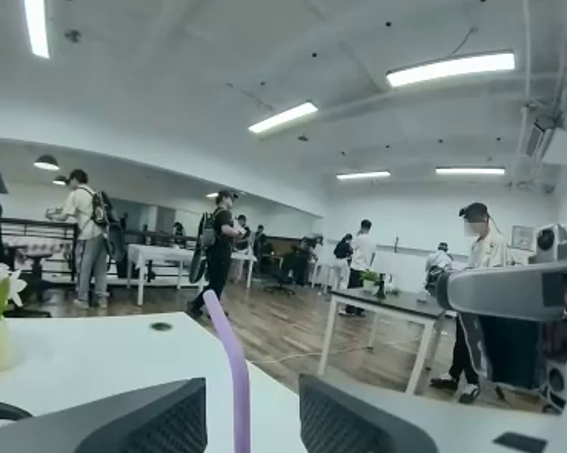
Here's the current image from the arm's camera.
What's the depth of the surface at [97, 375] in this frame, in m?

0.263 meters.

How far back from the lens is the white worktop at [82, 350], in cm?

31.6 centimeters.

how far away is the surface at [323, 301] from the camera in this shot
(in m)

4.561 meters.

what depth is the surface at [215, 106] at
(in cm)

421.5 centimeters.

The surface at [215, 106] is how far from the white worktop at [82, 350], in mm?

4753 millimeters.

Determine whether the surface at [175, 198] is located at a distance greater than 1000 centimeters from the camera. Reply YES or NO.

NO.

